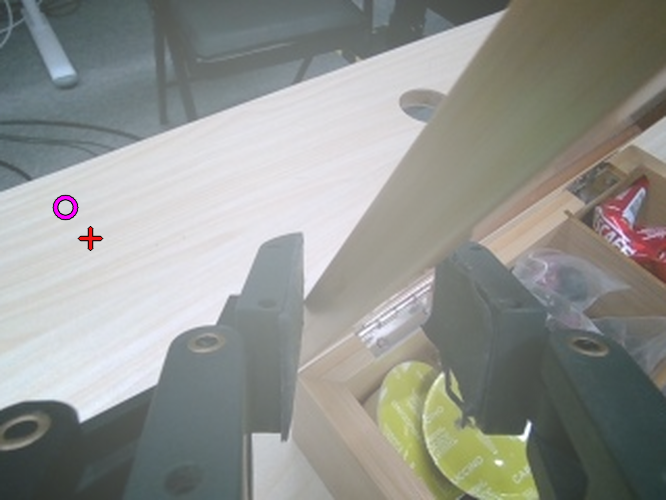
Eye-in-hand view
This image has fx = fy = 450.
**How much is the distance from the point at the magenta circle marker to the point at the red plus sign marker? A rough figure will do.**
34 mm

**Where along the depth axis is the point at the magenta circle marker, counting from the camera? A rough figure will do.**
287 mm

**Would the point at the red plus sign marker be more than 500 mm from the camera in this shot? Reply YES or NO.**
NO

